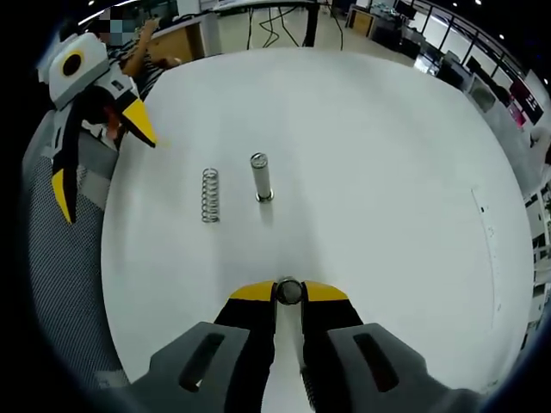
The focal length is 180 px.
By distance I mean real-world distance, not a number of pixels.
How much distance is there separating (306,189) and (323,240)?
0.168 ft

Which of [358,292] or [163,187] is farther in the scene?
[163,187]

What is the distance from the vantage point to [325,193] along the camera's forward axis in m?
0.173

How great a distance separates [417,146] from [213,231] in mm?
293

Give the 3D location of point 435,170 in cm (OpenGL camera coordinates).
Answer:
(22.2, 4.7, -19.4)

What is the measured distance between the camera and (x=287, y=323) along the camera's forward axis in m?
0.126

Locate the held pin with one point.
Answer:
(288, 291)

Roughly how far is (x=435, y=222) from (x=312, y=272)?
16.5cm

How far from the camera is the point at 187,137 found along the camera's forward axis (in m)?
0.200

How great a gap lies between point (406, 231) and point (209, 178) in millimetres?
212

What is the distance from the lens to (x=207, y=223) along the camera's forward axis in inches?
6.21

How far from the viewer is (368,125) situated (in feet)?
0.712

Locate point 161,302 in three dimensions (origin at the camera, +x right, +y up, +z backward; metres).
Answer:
(-0.114, -0.094, -0.125)

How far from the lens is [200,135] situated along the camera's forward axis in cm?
20.1

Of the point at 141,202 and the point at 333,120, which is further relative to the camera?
the point at 333,120

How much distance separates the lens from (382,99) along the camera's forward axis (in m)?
0.251

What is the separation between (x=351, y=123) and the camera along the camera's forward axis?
21.5 cm

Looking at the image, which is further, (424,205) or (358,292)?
(424,205)
